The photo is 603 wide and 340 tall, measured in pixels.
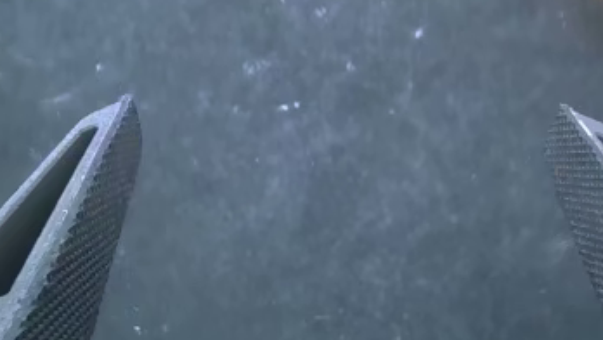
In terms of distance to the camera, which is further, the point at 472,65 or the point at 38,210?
the point at 472,65

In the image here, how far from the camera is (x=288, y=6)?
0.961 ft

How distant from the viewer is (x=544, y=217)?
0.224m

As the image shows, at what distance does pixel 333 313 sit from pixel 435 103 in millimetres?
104

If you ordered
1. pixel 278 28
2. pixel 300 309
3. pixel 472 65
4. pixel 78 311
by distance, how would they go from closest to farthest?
pixel 78 311
pixel 300 309
pixel 472 65
pixel 278 28

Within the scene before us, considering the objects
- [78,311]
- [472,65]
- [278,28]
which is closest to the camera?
[78,311]

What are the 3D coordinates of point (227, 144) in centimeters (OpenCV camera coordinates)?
(-3.4, -1.2, 26.3)

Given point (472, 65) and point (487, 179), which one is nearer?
point (487, 179)

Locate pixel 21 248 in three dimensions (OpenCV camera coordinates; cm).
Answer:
(-4.6, 1.3, 9.2)

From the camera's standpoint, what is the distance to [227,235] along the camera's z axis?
0.244m

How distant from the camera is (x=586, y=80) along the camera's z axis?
247 millimetres

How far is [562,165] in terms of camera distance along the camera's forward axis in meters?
0.122

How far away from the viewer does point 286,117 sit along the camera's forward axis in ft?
0.867

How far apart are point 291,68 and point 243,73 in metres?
0.024

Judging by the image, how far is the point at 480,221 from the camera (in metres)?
0.228

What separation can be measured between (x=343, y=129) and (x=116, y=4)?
0.156 meters

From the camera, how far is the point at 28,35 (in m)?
0.315

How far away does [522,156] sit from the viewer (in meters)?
0.236

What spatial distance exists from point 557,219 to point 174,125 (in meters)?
0.175

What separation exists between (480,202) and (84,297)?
0.174 metres

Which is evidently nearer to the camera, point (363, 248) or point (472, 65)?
point (363, 248)

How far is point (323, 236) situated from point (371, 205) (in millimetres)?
24

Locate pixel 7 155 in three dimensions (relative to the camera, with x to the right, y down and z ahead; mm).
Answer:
(-148, -8, 282)
